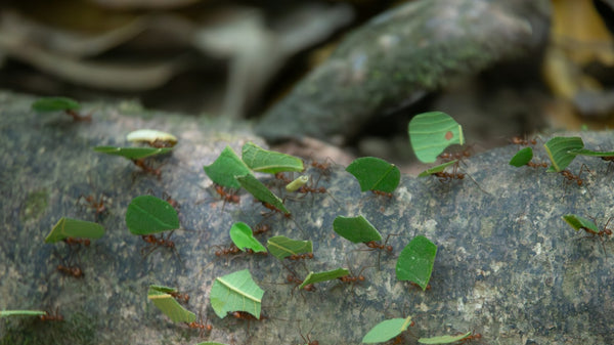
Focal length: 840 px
**Camera-to-oval leaf piece at 269,160 range?**
0.217 meters

**How far is it from the oval leaf piece at 269,160 over to point 7,253?**
0.078 meters

**How far does the camera sit from point 194,260?**
0.219 meters

**For this image, determine the depth of point 73,306.**
0.223 meters

**Estimate the camera's range to point 7,253.**
0.230 meters

**Are the camera and point 374,252 more than 0.1 meters apart? Write 1 for yes and 0 for no.**
1

**I'd like to know the distance between point 73,306 and point 374,252.**
0.082 meters

